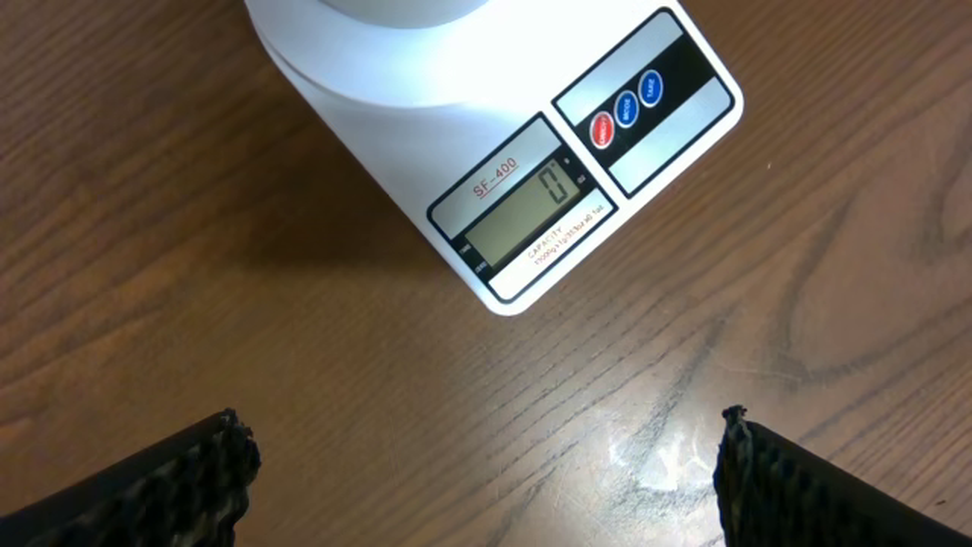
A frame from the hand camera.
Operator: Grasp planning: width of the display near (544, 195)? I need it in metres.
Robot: 0.019 m
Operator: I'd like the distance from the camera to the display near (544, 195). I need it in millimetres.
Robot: 217 mm
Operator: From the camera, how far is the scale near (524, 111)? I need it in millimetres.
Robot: 213 mm
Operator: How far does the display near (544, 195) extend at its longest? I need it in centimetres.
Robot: 5.1 cm
